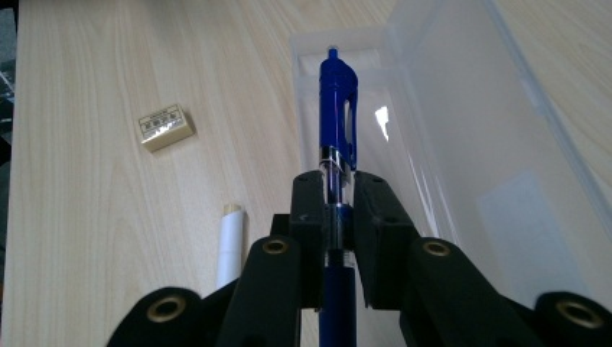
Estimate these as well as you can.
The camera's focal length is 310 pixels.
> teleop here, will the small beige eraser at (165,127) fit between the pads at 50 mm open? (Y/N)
Y
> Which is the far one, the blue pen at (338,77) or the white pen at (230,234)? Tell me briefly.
the white pen
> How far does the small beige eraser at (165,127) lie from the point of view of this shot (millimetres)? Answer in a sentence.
The depth is 207 mm.
